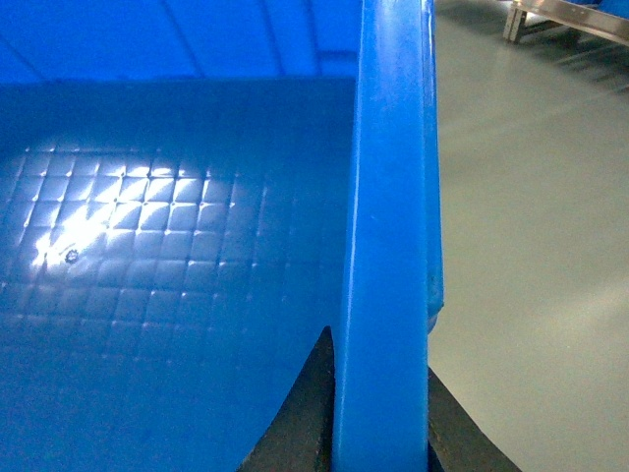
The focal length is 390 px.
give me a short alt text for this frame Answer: Close-up inside a blue plastic bin
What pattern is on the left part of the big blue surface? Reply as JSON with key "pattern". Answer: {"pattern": "grid"}
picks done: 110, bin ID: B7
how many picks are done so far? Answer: 110 picks
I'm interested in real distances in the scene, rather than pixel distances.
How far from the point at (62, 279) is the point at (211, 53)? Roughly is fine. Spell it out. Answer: eighteen centimetres
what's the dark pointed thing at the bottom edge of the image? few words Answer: probably the gripper's fingers
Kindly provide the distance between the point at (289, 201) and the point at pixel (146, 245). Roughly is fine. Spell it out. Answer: ten centimetres
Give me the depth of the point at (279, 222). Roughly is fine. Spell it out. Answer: twenty-five centimetres
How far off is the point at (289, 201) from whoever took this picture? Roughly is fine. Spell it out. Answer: twenty-six centimetres
